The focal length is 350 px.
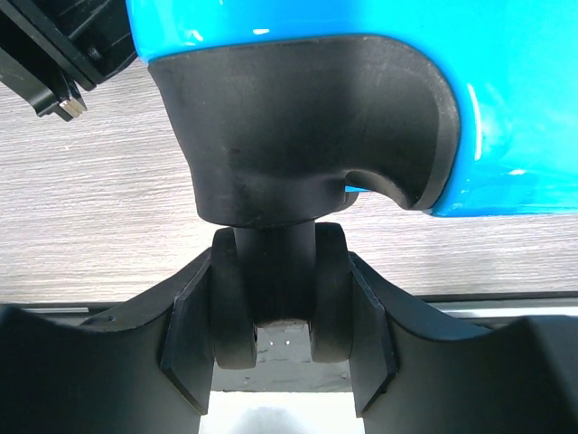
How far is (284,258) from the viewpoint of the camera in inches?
4.20

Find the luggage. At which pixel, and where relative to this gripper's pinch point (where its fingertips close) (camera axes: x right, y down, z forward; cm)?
[523, 89], offset (4.9, -4.3, -8.0)

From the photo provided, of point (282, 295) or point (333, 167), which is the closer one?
point (333, 167)

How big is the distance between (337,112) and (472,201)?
0.121ft

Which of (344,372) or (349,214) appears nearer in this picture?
(349,214)

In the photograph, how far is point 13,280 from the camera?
407 mm

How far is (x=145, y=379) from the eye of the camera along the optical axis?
69 millimetres

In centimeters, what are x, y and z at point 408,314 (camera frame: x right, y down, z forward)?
(2.8, 2.3, 8.2)

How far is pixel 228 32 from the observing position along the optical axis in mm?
72

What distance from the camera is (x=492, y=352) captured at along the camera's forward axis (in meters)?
0.044

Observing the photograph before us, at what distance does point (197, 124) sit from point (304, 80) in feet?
0.092

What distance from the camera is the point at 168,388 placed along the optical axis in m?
0.082

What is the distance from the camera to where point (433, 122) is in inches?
2.97

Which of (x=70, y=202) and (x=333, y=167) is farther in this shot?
(x=70, y=202)

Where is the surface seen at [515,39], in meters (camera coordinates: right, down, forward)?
(0.043, -0.034, 0.067)

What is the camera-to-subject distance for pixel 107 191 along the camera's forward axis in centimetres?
35.6

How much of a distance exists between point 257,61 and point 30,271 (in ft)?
1.466

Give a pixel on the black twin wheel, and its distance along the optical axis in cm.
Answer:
(275, 271), 10.8 cm
